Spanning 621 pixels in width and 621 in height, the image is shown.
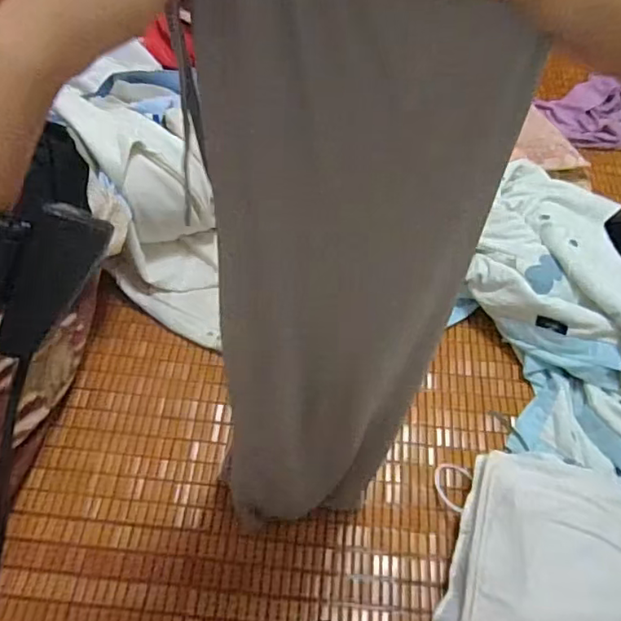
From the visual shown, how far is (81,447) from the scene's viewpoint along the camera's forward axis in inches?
35.87

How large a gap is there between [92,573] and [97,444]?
7.01 inches

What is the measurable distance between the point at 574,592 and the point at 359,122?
68.6 centimetres

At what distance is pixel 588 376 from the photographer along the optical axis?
37.87 inches

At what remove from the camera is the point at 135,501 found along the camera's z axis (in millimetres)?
886

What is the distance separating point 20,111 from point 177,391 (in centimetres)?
78.5

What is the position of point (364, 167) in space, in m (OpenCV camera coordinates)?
(0.034, -0.091, 0.350)

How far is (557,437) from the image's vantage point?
0.953 m

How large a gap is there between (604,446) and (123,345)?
80.8 cm

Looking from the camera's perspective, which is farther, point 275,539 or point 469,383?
point 469,383

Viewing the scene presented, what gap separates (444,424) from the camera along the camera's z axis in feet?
3.219

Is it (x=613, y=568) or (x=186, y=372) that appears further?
(x=186, y=372)

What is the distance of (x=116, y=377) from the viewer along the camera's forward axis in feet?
3.214

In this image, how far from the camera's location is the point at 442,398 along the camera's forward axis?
3.299 ft

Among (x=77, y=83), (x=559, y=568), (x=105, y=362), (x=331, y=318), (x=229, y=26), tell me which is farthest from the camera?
(x=77, y=83)

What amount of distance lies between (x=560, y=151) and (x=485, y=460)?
73.3 centimetres

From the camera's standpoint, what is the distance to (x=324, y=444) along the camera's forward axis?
663 millimetres

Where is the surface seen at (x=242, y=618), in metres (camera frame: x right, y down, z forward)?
(-0.091, 0.410, 0.826)

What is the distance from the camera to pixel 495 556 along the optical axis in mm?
777

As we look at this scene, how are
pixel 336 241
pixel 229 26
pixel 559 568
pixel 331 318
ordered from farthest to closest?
pixel 559 568 > pixel 331 318 > pixel 336 241 > pixel 229 26

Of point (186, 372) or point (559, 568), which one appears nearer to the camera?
point (559, 568)

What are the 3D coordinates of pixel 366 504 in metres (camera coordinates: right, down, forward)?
(0.086, 0.290, 0.907)

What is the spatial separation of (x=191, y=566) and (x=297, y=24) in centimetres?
77.3
